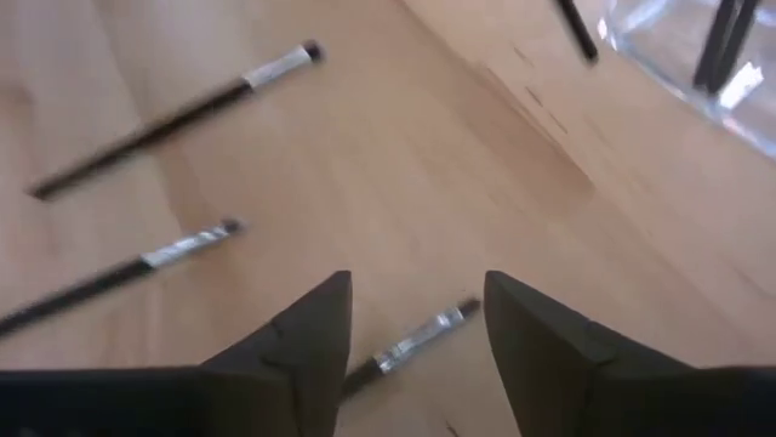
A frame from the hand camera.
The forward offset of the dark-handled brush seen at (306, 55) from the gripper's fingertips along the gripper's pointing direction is 11 cm.
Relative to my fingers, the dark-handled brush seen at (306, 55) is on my left.
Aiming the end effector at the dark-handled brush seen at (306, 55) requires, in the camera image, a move up.
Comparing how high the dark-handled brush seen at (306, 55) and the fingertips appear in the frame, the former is higher.
